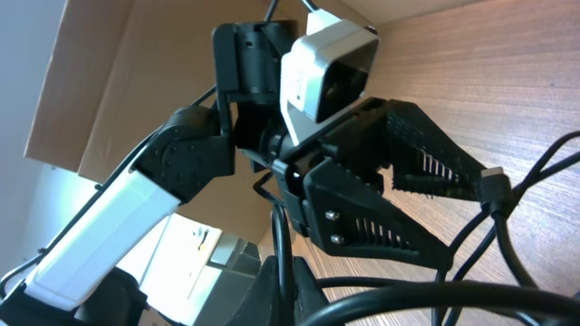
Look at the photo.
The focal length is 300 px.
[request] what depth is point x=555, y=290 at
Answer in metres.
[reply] 0.273 metres
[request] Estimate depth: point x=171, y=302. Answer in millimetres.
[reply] 2480 millimetres
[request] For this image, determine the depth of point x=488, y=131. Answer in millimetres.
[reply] 398 millimetres
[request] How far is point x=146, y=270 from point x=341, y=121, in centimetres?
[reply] 281.9 centimetres
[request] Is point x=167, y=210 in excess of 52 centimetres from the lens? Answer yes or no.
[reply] No
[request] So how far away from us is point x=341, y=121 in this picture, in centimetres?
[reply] 19.6 centimetres
